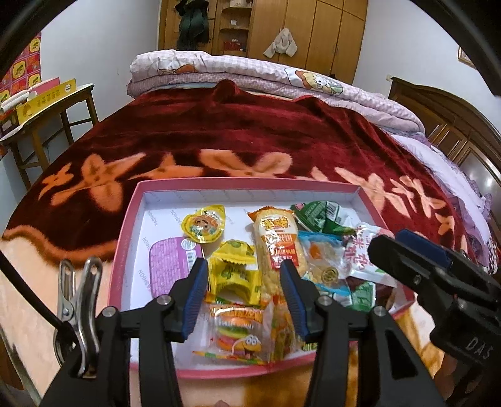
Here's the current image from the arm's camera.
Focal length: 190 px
less depth (the pink shallow box vs the burger gummy pack seen at 241,335): burger gummy pack
closer to viewer the dark red flowered blanket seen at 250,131 vs the yellow jelly cup: yellow jelly cup
line length the dark red flowered blanket to the burger gummy pack seen at 241,335 (inches): 14.3
further back: the purple pack seen at 172,266 or the green pack seen at 319,215: green pack
the yellow jelly cup width, estimated (inches): 1.7
